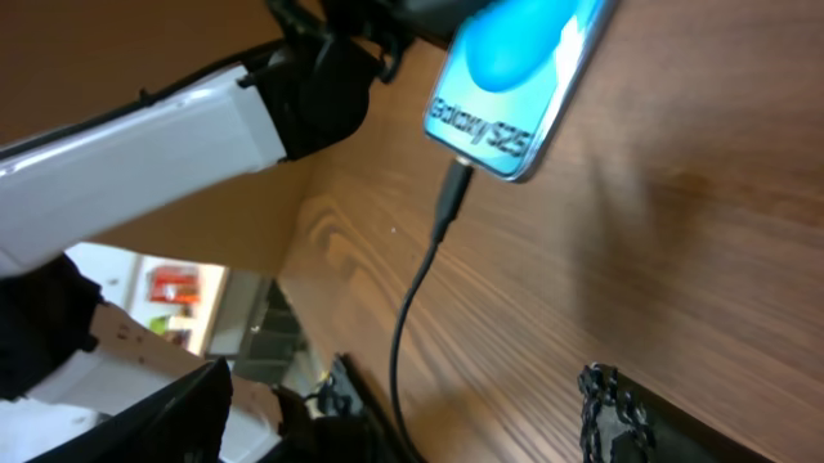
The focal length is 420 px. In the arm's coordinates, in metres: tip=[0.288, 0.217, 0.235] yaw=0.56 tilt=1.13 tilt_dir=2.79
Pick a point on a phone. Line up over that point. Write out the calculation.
Phone: at (522, 46)
Spot straight below the gripper: (754, 388)
Error right in the picture ≈ 0.014 m, after correcting for the viewing angle (in raw pixels, the point is left of the landing spot)
Error up in the picture ≈ 0.111 m
Picture right, in the arm's axes = (cos(yaw), sin(yaw)) = (cos(0.56), sin(0.56)) = (0.847, 0.531)
Picture up, in the arm's axes = (-sin(yaw), cos(yaw)) = (-0.531, 0.847)
Move = error right · picture right + error up · picture up = 0.014 · (0.847, 0.531) + 0.111 · (-0.531, 0.847) = (-0.047, 0.101) m
Target = tip + move = (0.288, 0.217) + (-0.047, 0.101) = (0.241, 0.318) m
Distance to move = √((-0.047)² + 0.101²) = 0.111 m
Lined up before moving (within 0.02 m)? 0.111 ≥ 0.02, so no
